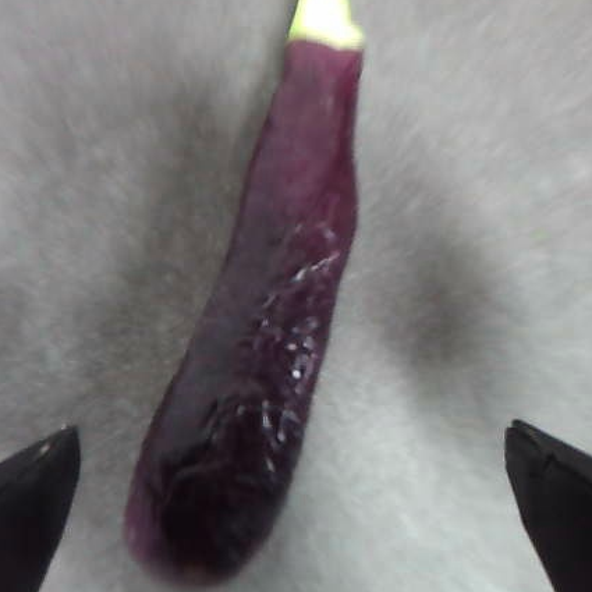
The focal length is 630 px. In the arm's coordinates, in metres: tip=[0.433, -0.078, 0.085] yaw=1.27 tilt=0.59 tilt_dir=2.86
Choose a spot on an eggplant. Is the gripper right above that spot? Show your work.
Eggplant: at (258, 344)
Spot straight below the gripper: (297, 450)
Gap right in the picture ~ -0.010 m
Gap up in the picture ~ 0.027 m
Picture right, in the arm's axes = (cos(yaw), sin(yaw)) = (cos(1.27), sin(1.27)) = (0.296, 0.955)
Picture up, in the arm's axes = (-sin(yaw), cos(yaw)) = (-0.955, 0.296)
Move = gap right * picture right + gap up * picture up = -0.010 * (0.296, 0.955) + 0.027 * (-0.955, 0.296) = (-0.029, -0.002) m
Goal = tip + move = (0.433, -0.078) + (-0.029, -0.002) = (0.404, -0.080) m
Distance to move = sqrt((-0.029)**2 + (-0.002)**2) = 0.029 m
Lined up (within 0.02 m)? 0.029 >= 0.02, so no
